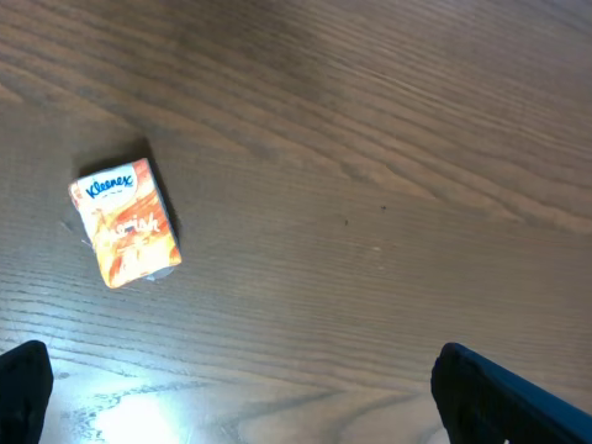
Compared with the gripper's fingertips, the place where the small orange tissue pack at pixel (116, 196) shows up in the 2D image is higher.
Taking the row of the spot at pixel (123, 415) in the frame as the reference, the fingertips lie above it.
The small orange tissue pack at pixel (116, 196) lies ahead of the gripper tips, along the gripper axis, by 167 millimeters.
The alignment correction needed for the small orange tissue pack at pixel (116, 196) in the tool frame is 79 millimeters left and 25 millimeters down.
